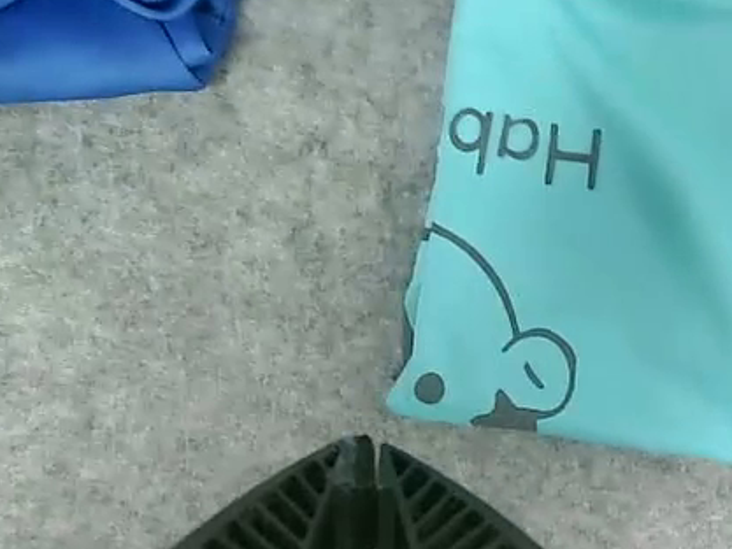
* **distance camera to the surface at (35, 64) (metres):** 0.256
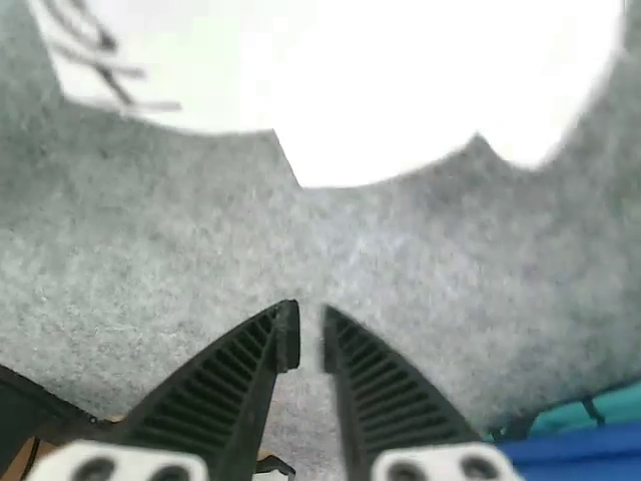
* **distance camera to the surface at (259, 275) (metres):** 0.197
